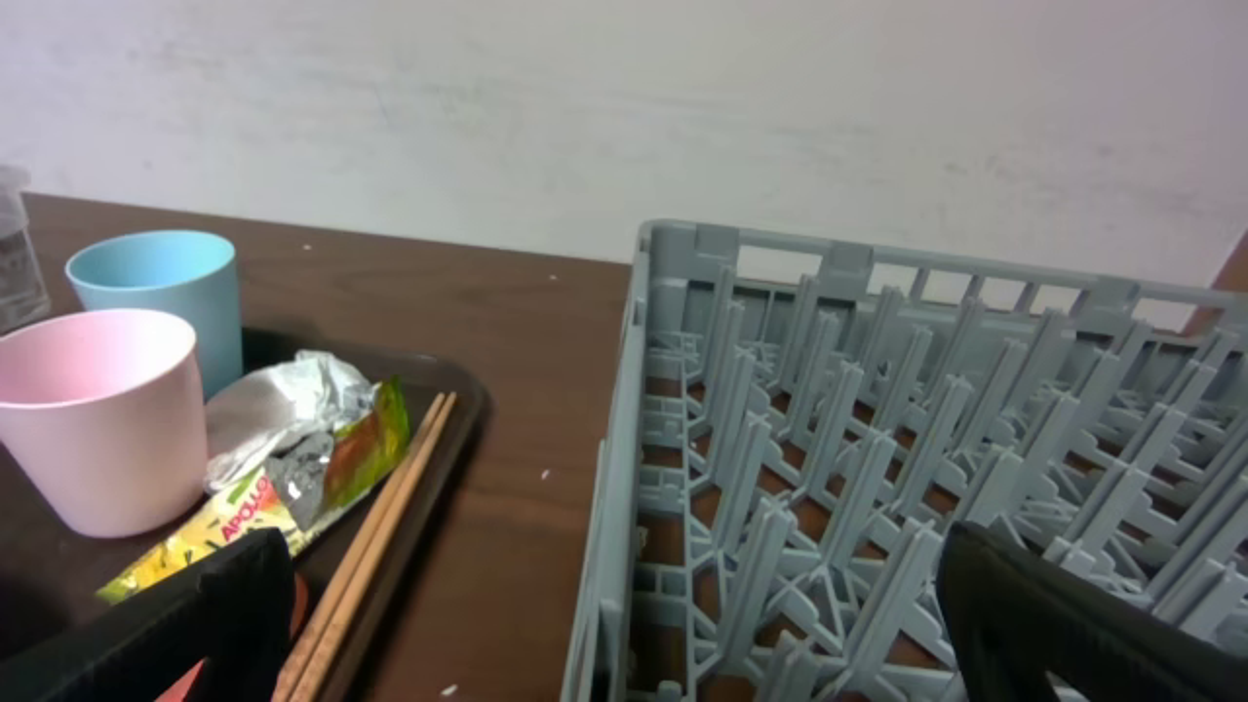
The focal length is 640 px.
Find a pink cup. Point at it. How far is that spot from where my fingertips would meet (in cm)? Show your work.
Where the fingertips would meet: pixel (616, 580), depth: about 9.5 cm
Pink cup: pixel (110, 447), depth: about 24.5 cm
Ahead = object depth - fingertip depth = 24.5 - 9.5 = 15.0 cm
Right of the fingertips: about -19.9 cm
Down from the fingertips: about 0.4 cm
Distance = sqrt(ahead^2 + right^2 + down^2) = sqrt(15.0^2 + (-19.9)^2 + 0.4^2) = 24.9 cm
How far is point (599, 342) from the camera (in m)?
0.482
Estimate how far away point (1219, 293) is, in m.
0.425
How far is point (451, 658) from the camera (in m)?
0.254
